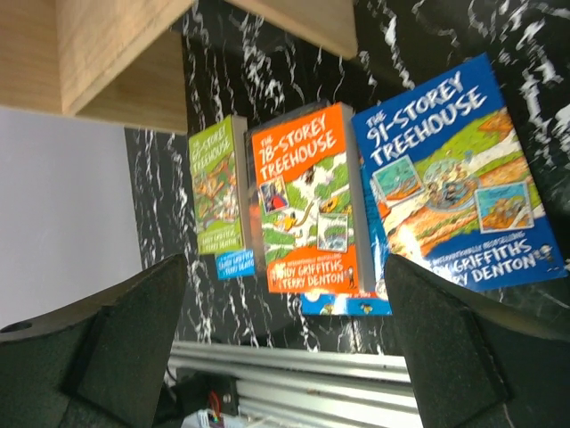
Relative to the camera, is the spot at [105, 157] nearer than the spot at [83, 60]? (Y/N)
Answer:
N
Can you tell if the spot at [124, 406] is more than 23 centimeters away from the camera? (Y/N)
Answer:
N
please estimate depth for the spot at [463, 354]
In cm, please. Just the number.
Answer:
8.3
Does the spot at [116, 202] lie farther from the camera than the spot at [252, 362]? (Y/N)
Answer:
Y
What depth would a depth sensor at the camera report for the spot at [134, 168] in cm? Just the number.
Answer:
85.3
